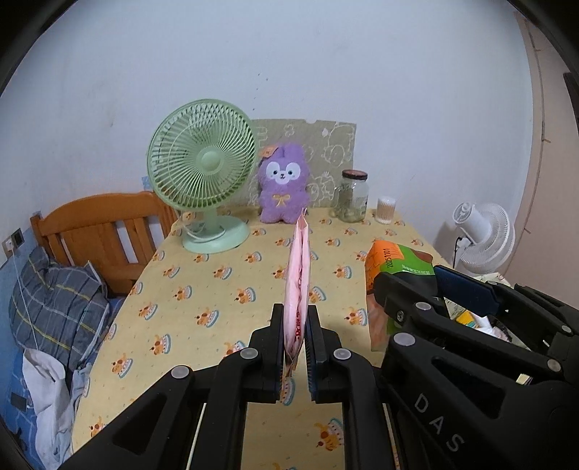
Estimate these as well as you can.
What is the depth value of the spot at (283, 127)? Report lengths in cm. 56.3 cm or so.
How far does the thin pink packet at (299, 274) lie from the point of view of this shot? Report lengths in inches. Approximately 4.1 in.
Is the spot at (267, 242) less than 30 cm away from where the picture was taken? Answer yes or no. No.
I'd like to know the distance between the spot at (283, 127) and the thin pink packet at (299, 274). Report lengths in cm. 58.9 cm
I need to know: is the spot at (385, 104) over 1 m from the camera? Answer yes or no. No.
